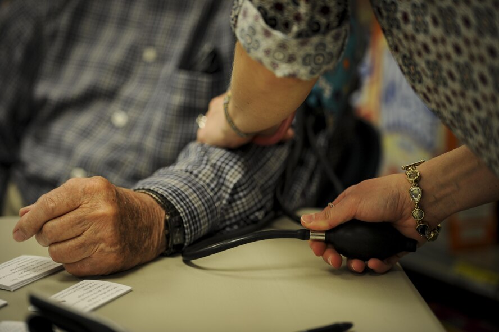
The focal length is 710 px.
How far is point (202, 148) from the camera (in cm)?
73.2
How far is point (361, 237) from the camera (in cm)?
58.4
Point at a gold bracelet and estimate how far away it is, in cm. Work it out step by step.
Location: (416, 199)
Endpoints: (409, 164), (429, 240)
Apparent span = √((429 − 409)² + (240 − 164)²) = 79 px
Real span ≈ 6.6 cm
Depth = focal length × real span ÷ apparent span = 710 × 6.6 ÷ 79 = 59.3 cm
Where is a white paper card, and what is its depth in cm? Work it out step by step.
Location: (90, 294)
Endpoints: (51, 298), (131, 288)
Apparent span = √((131 − 51)² + (298 − 288)²) = 81 px
Real span ≈ 6.2 cm
Depth = focal length × real span ÷ apparent span = 710 × 6.2 ÷ 81 = 54.3 cm
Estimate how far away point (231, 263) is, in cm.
60.9
